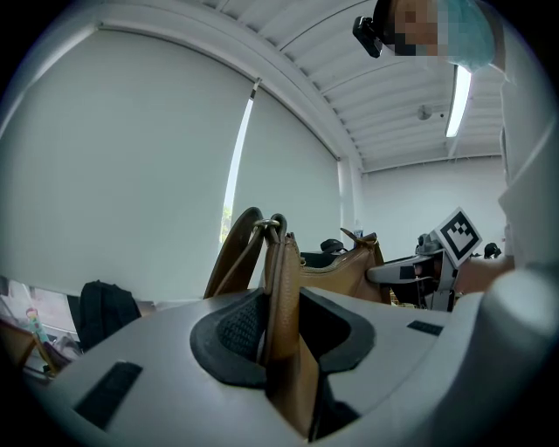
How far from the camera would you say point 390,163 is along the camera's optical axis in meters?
2.430

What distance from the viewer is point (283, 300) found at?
3.41 inches

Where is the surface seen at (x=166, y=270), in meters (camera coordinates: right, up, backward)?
(-0.572, -0.244, -0.505)

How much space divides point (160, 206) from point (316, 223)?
140.2 centimetres

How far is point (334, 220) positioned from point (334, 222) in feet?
0.088

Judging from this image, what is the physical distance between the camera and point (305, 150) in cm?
147.8

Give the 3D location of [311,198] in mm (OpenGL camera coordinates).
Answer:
(332, 254, -1460)

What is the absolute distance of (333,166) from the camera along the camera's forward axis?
2129 millimetres

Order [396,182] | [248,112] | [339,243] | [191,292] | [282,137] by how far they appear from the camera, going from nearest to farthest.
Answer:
[191,292] < [339,243] < [248,112] < [282,137] < [396,182]

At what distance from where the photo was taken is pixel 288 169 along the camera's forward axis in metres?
1.208

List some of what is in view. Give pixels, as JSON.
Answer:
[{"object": "brown strap", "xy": [281, 288]}]

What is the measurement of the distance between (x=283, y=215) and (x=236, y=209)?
0.425 metres

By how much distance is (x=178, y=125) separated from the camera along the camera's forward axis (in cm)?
54.4

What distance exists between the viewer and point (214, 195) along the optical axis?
2.342 feet

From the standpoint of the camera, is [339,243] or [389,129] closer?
[339,243]

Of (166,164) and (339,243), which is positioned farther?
(339,243)

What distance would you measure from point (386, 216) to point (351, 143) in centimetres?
172.8

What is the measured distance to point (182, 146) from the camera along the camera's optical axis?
0.575 meters
